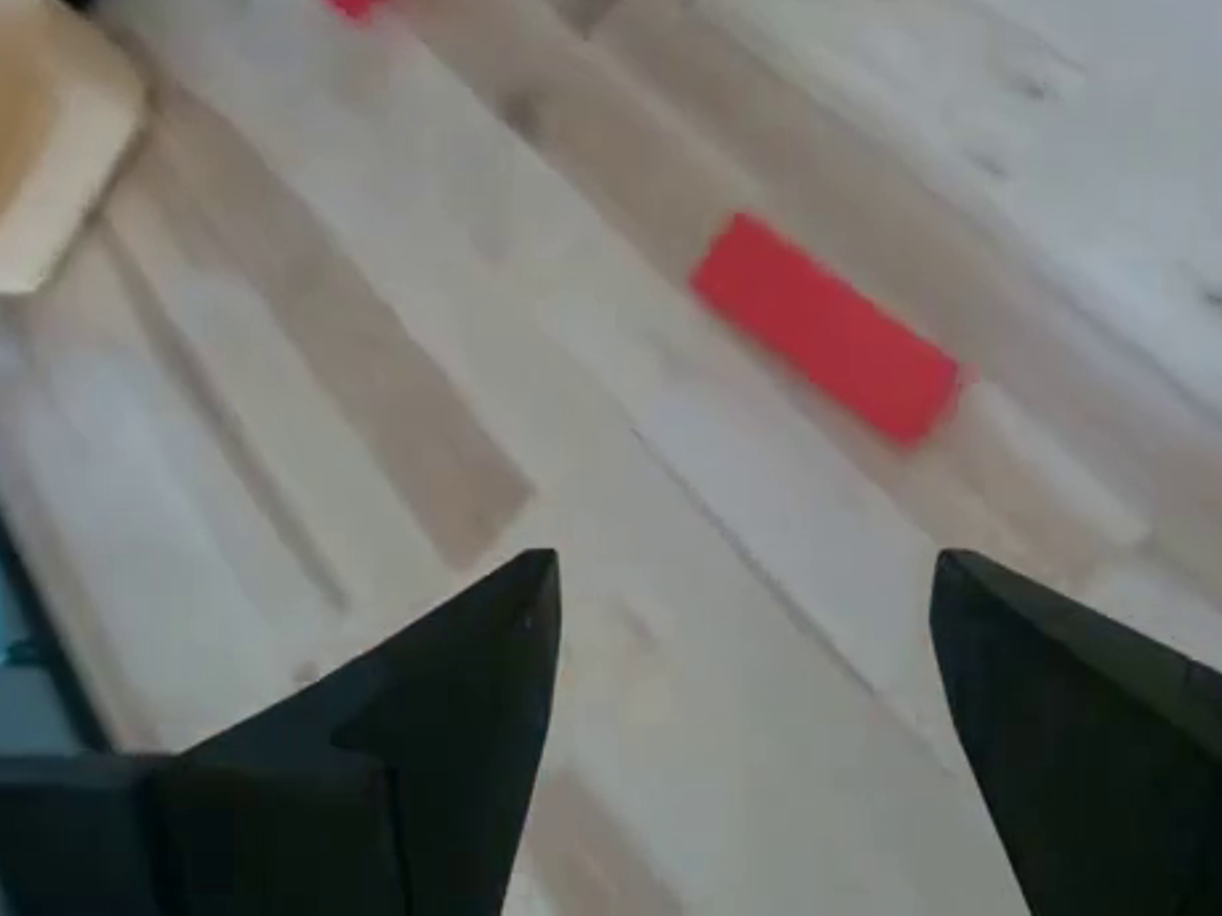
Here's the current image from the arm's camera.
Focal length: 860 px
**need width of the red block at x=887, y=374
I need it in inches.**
1.2

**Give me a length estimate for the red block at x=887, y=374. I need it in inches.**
3.6

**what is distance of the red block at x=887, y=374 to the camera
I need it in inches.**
10.1

